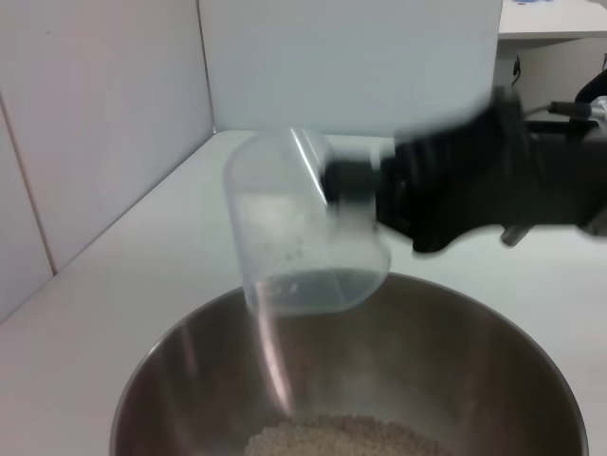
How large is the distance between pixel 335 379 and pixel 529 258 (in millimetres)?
256

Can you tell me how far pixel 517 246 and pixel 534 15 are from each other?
141.7 centimetres

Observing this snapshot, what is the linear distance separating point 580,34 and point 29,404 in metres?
1.59

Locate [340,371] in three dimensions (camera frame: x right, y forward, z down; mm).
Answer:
(29, 392, 96)

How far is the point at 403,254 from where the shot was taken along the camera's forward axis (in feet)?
1.85

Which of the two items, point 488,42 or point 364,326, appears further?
point 488,42

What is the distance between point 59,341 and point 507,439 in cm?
34.9

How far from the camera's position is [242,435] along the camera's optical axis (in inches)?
14.41

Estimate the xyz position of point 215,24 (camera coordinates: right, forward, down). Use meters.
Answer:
(-0.115, 0.820, -0.291)

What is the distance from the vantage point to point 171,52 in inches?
29.48

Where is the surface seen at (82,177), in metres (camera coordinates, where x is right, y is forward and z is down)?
(-0.218, 0.592, -0.054)

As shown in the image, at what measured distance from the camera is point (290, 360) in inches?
15.25

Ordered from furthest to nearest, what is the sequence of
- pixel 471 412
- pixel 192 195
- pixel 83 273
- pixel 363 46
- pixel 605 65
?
pixel 605 65 > pixel 363 46 > pixel 192 195 > pixel 83 273 > pixel 471 412

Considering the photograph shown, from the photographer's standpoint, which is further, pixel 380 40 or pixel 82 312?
pixel 380 40

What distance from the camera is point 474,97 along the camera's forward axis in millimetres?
783

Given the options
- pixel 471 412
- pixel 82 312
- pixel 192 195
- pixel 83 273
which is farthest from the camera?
pixel 192 195

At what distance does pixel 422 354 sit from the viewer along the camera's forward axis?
0.37 m

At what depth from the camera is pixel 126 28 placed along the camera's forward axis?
64.6cm

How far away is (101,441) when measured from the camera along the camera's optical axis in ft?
1.27

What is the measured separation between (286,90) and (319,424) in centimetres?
56.9

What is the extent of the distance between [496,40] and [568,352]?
46.0 cm

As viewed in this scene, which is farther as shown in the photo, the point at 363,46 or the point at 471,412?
the point at 363,46

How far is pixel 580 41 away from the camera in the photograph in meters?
1.61
